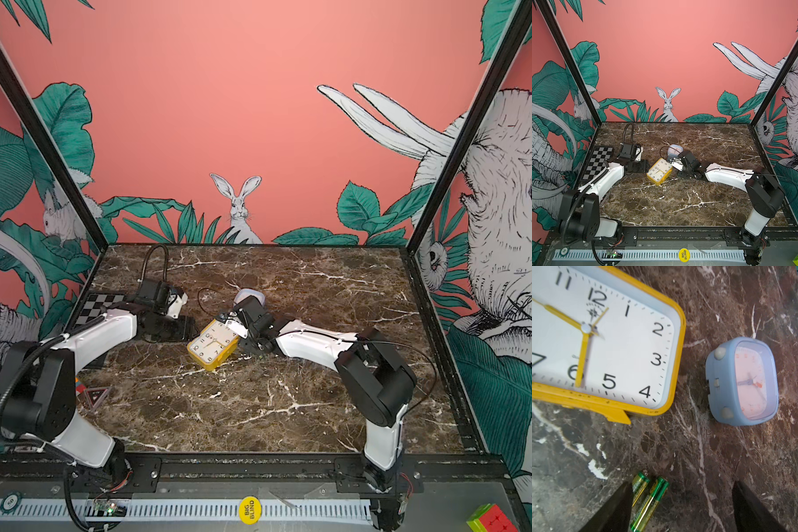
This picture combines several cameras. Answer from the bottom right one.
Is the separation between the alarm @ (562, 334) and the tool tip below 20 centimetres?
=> yes
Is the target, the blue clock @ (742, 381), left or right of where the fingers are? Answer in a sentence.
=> To line up with the blue clock @ (742, 381), the gripper must shift right.
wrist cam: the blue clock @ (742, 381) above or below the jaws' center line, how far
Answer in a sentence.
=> In the wrist camera image, the vertical offset of the blue clock @ (742, 381) from the gripper's pointing line is 3.4 centimetres up.
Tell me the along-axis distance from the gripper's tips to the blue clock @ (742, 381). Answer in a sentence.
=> To be level with the blue clock @ (742, 381), the gripper must still advance 9.4 centimetres.
